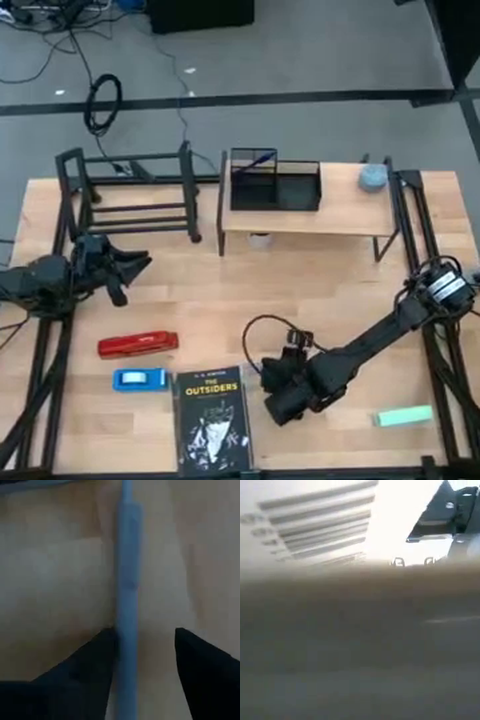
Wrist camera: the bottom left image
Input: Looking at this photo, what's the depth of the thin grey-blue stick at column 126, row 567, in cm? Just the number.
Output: 11.3
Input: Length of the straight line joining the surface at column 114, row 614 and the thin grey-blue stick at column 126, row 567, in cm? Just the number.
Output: 2.6
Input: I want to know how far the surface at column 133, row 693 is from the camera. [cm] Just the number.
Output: 11.1
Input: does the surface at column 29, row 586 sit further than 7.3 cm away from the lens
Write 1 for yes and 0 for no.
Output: 1
